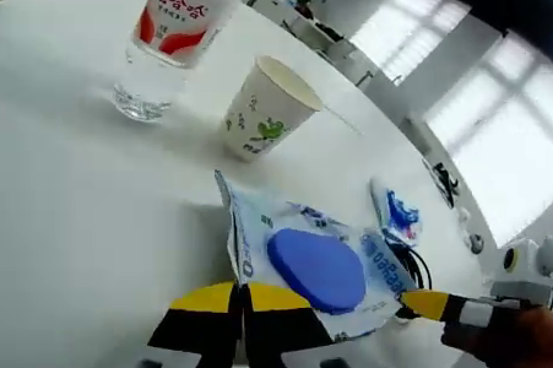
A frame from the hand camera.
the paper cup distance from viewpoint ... 19.3 cm
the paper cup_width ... 5.7 cm
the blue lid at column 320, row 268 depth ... 18.1 cm
